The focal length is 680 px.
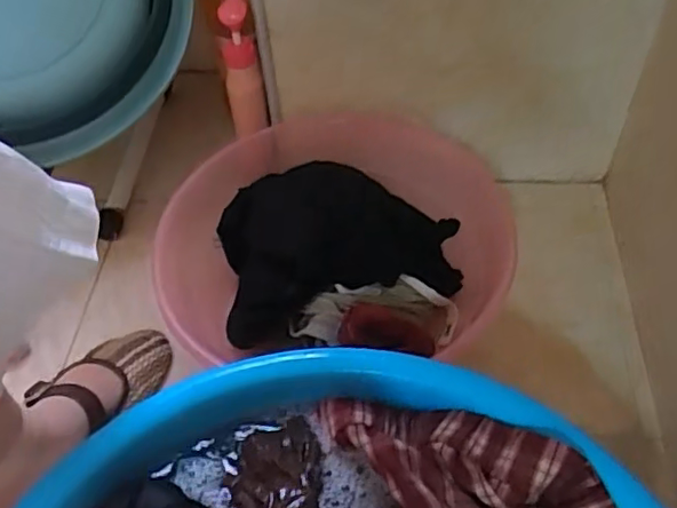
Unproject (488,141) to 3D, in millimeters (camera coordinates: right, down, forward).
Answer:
(187, -140, 841)

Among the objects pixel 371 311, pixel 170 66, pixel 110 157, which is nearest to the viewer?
pixel 371 311

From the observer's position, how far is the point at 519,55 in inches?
29.96

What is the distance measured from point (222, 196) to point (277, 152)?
0.080m

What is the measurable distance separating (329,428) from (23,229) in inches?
10.25

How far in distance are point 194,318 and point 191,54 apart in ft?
1.511

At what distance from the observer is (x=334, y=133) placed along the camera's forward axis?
78.3 cm

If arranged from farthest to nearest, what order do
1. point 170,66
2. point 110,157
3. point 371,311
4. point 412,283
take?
point 110,157, point 170,66, point 412,283, point 371,311

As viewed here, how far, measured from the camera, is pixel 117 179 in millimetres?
1003

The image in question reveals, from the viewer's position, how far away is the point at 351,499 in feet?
1.599

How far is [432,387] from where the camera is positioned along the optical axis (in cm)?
51.9

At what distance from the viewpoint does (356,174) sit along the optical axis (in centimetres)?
77.5

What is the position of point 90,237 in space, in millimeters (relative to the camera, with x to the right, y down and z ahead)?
(-171, -11, 465)

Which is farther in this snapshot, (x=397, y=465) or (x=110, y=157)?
(x=110, y=157)

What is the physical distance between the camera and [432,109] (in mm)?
816

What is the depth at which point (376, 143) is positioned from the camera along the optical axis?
79.7 centimetres

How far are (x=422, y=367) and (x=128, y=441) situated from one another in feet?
0.754

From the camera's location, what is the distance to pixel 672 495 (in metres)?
0.586

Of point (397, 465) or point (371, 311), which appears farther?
point (371, 311)

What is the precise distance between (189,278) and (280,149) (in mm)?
178

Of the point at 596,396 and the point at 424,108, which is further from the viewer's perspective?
the point at 424,108

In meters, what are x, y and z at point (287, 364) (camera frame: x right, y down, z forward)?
(-0.040, 0.086, 0.528)

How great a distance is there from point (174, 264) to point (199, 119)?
289 mm
